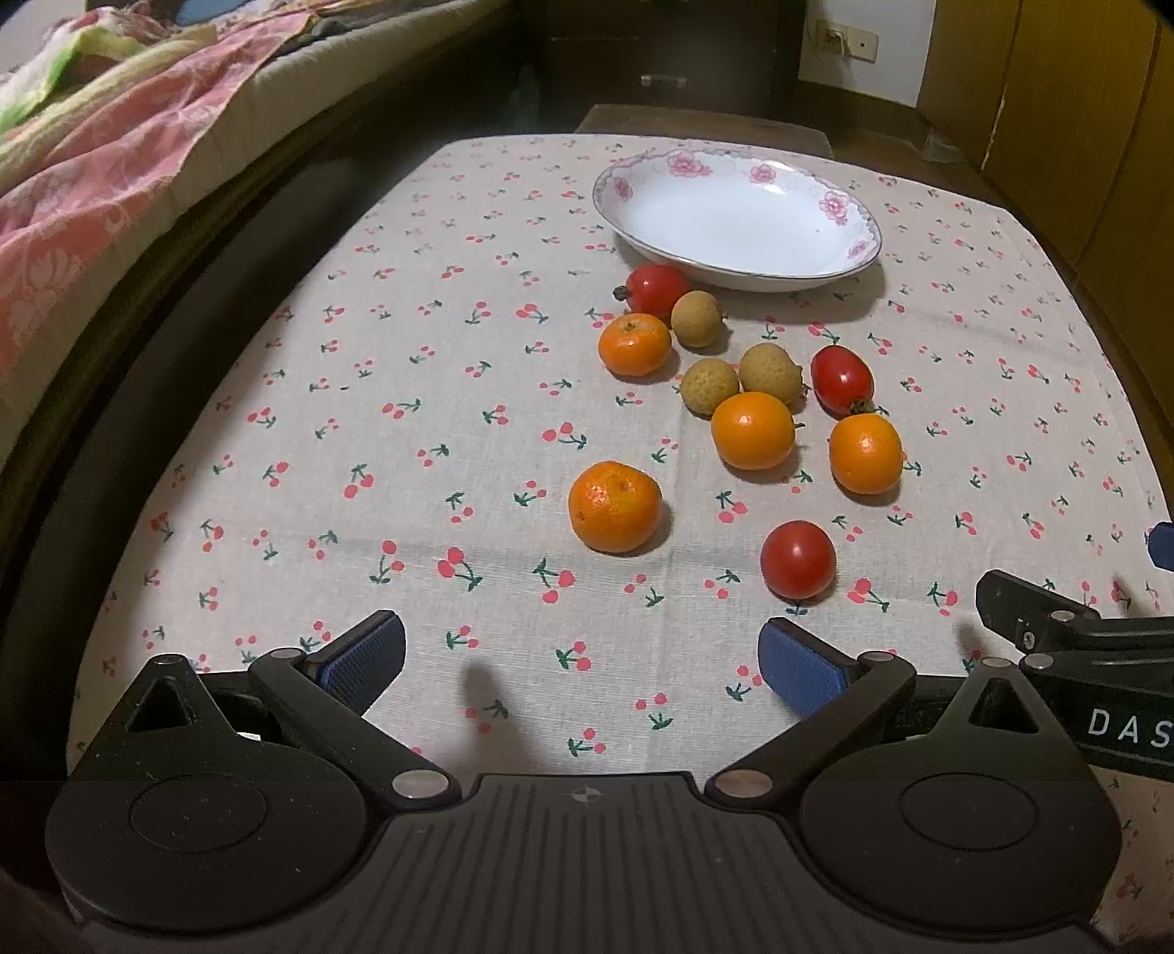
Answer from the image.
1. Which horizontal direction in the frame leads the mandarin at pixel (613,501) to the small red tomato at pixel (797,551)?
Right
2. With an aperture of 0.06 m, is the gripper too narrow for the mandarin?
No
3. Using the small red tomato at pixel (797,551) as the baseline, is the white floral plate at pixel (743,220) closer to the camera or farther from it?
Farther
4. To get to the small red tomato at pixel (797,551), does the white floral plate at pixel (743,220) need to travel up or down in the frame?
Down
